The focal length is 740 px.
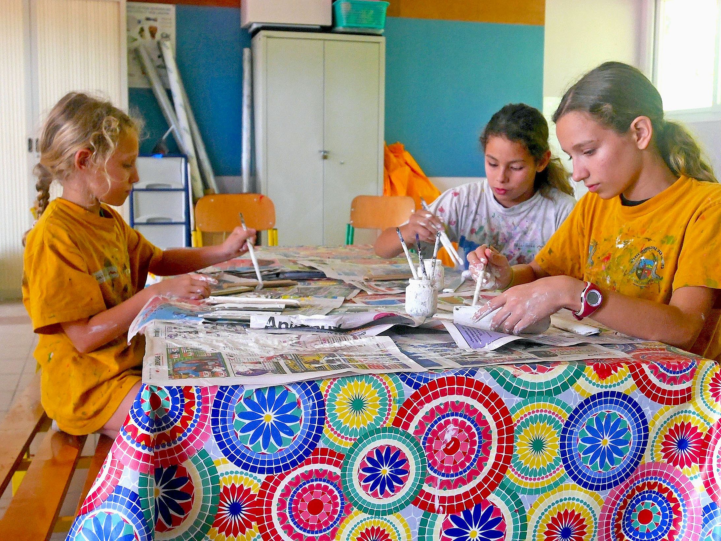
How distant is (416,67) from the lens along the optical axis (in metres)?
6.20

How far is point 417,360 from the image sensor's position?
1085 mm

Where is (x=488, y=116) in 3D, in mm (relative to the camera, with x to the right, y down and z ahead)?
(1108, -1339, 6429)

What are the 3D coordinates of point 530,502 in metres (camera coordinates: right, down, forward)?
(0.24, 0.32, 1.02)

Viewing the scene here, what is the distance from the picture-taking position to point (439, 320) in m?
1.33

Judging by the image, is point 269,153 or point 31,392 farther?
point 269,153

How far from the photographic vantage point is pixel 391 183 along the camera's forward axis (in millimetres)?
5953

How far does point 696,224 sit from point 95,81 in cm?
470

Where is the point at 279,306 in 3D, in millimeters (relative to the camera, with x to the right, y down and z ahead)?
(-165, 73, 1512)

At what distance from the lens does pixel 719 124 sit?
5869 mm

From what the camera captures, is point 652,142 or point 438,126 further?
point 438,126

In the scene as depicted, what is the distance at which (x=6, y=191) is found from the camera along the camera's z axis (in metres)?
5.20

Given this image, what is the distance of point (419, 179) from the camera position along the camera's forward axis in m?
6.11

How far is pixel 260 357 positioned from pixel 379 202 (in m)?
2.63

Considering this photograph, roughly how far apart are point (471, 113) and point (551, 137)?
1.69 metres

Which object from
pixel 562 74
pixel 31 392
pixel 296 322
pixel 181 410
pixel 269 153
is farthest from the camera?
pixel 562 74

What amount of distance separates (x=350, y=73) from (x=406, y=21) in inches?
38.0

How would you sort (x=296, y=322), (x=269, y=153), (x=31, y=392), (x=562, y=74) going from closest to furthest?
(x=296, y=322) → (x=31, y=392) → (x=269, y=153) → (x=562, y=74)

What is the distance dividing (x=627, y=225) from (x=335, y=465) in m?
0.97

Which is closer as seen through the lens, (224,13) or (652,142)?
(652,142)

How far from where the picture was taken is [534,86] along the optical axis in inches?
256

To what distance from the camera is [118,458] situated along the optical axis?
3.03ft

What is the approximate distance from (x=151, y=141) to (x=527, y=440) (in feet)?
16.5
